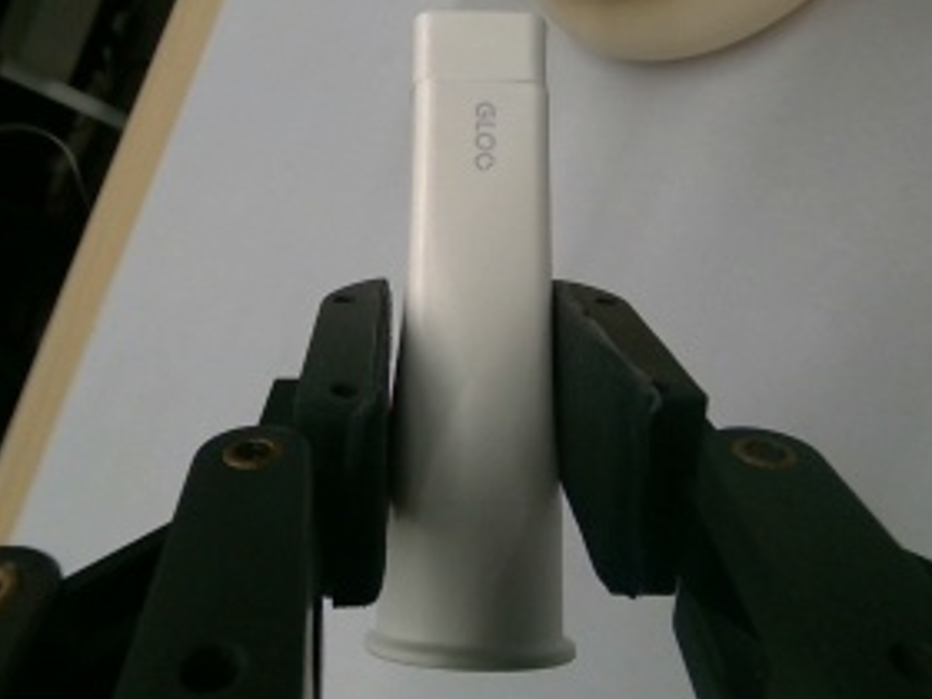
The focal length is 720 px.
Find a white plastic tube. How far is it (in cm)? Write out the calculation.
Pixel: (467, 604)
Edges: (470, 14), (470, 667)
Size in the image = 667 − 14 = 653 px
Physical size ≈ 7.9 cm
Depth = focal length × physical size ÷ size in the image = 720 × 7.9 ÷ 653 = 8.7 cm
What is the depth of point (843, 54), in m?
0.18
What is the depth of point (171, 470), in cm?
32.4
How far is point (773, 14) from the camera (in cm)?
18.1
